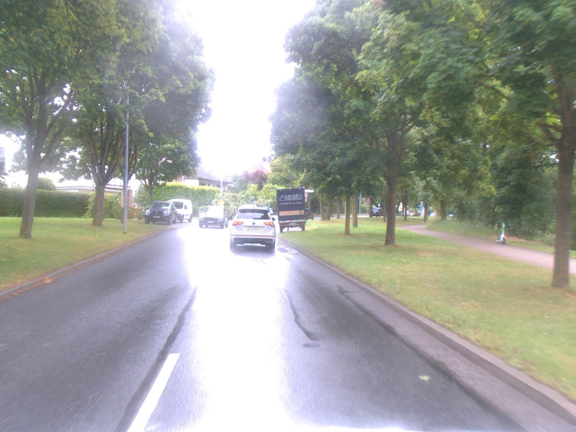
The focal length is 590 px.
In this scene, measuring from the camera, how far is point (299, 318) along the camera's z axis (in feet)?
28.2

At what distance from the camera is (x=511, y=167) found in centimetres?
3181

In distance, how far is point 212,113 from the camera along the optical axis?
106 feet

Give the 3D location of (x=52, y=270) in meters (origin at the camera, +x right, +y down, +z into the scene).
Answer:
(-5.33, 1.18, 13.42)

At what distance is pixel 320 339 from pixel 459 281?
5.45 meters

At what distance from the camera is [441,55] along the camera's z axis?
28.7ft

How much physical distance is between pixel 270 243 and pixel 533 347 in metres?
17.0

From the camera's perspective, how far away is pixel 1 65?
9.97m

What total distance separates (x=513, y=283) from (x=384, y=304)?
3116mm

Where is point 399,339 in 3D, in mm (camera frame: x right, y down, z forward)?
(1383, 1457, 7215)

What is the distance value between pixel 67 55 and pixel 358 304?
24.5 ft

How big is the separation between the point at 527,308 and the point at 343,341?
315 centimetres

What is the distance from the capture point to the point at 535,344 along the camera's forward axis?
19.2ft

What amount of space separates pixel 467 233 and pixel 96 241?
988 inches

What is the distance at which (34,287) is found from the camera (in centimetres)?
1158

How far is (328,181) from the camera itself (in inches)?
1197

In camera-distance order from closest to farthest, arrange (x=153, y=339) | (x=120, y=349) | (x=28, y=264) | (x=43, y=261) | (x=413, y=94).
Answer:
(x=120, y=349) → (x=153, y=339) → (x=413, y=94) → (x=28, y=264) → (x=43, y=261)

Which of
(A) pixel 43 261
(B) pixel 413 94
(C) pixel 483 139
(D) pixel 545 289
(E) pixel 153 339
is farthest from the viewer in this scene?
(C) pixel 483 139

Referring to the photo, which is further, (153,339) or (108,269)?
(108,269)

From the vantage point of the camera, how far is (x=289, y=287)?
40.2 ft

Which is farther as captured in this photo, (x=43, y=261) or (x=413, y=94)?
(x=43, y=261)

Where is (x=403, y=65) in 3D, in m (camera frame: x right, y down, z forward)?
(2.25, -2.79, 11.27)
